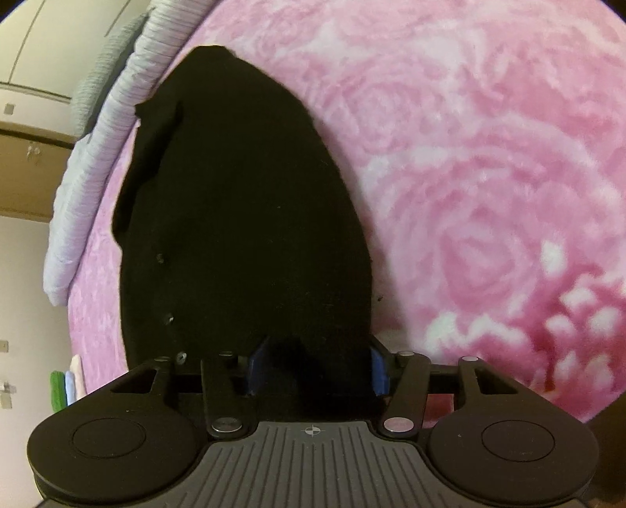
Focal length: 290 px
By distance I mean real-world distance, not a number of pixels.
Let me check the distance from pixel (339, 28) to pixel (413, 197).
Roughly 21.7 cm in a straight line.
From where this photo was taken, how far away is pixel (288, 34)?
That's 27.2 cm.
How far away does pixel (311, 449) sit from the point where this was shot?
About 4.9 cm from the camera.
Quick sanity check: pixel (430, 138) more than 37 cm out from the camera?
Nope
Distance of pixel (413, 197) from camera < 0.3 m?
Yep
